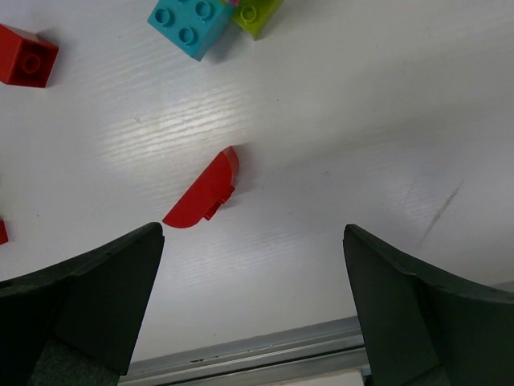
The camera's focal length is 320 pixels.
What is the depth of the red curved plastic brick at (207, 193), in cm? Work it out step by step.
Actual size ≈ 2.3 cm
Opposite edges: (194, 182), (220, 204)
Size in the image = √((220 - 194)² + (204 - 182)²) = 34 px
Depth = focal length · actual size / size in the image = 320 · 2.3 / 34 = 21.6 cm
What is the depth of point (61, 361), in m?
0.078
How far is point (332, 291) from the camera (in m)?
0.245
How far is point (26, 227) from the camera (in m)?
0.254
